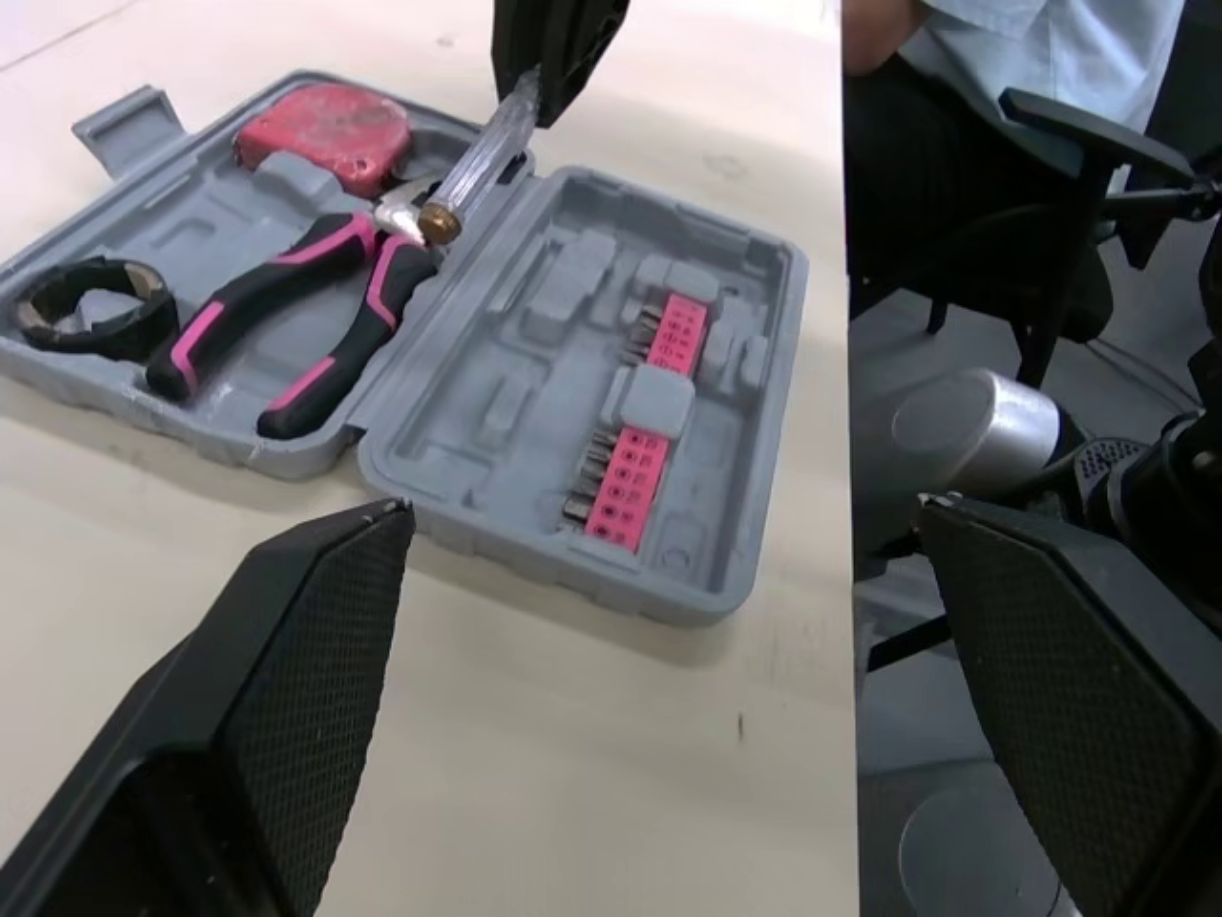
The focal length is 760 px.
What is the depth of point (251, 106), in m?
0.309
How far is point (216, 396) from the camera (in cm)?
22.5
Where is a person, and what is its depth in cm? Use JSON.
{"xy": [1011, 79], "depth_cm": 85.1}
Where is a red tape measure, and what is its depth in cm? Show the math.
Pixel: (325, 144)
Endpoints: (257, 114), (407, 154)
Apparent size = sqrt((407 - 257)^2 + (154 - 114)^2) = 155 px
Actual size ≈ 6.1 cm
Depth = focal length * actual size / apparent size = 760 * 6.1 / 155 = 29.9 cm
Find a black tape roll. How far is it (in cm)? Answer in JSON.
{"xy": [86, 306], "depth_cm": 23.4}
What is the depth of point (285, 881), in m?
0.066
